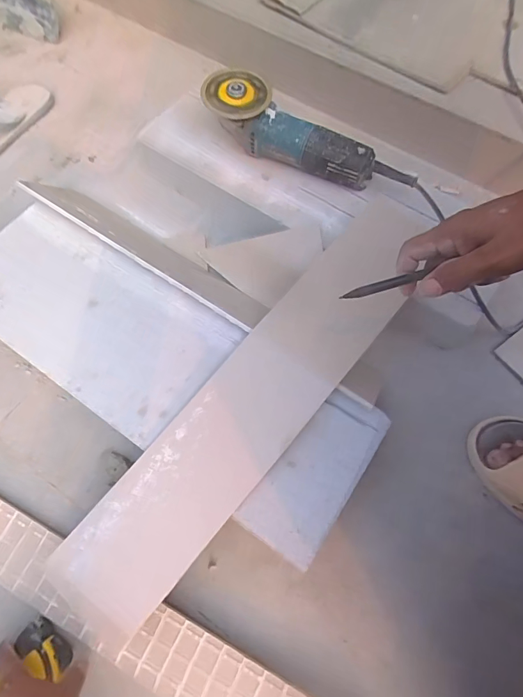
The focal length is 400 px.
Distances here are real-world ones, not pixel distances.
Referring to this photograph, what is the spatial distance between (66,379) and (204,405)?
0.589 feet

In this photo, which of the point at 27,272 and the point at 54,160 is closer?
the point at 27,272

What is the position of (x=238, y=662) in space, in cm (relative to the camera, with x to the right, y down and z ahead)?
(-2.5, 33.3, 42.8)

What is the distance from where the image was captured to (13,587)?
0.464 metres

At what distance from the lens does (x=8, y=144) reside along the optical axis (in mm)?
715

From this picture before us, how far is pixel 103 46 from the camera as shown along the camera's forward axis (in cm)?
82.1

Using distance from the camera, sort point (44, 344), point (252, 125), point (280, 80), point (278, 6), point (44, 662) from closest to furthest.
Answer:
point (44, 662), point (44, 344), point (252, 125), point (278, 6), point (280, 80)

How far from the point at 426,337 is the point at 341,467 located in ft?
0.870

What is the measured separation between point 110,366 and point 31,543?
0.740 ft

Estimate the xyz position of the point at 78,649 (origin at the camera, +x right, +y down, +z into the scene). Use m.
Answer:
(-0.200, 0.329, 0.442)

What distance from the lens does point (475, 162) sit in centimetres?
67.8

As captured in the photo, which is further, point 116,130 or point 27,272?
point 116,130

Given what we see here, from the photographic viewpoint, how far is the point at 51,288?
54.6 centimetres

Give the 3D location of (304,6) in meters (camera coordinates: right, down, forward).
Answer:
(0.094, -0.749, 0.884)

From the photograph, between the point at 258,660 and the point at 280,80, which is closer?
the point at 258,660

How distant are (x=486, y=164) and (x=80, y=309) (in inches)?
26.66

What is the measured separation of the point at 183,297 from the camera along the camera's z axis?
21.14 inches

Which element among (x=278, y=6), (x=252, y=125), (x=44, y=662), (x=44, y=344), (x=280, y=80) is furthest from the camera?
(x=280, y=80)

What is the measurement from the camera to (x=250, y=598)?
485 mm

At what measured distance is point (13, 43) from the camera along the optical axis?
33.56 inches

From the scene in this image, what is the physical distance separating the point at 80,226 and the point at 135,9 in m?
0.671

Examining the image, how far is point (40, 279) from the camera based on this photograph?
551mm

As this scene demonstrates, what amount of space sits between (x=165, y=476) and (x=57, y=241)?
37.0 cm
